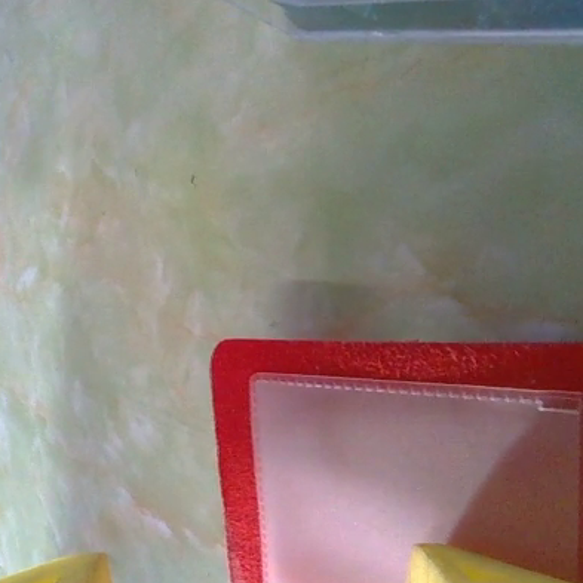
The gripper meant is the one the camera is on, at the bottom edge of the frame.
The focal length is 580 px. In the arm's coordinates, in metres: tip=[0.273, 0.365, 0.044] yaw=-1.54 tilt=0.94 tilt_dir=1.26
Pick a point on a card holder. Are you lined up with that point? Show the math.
Card holder: pixel (364, 358)
Going straight down, the gripper lands at: (342, 540)
Gap right in the image ≈ 0.006 m
Gap up in the image ≈ 0.034 m
Image right, in the arm's axes = (cos(yaw), sin(yaw)) = (cos(-1.54), sin(-1.54)) = (0.031, -1.000)
Image up, in the arm's axes = (-sin(yaw), cos(yaw)) = (1.000, 0.031)
Move = gap right × image right + gap up × image up = 0.006 × (0.031, -1.000) + 0.034 × (1.000, 0.031) = (0.034, -0.005) m
Goal = tip + move = (0.273, 0.365) + (0.034, -0.005) = (0.307, 0.360) m
Distance to move = √(0.034² + (-0.005)²) = 0.034 m
Lined up (within 0.02 m)? 0.034 ≥ 0.02, so no
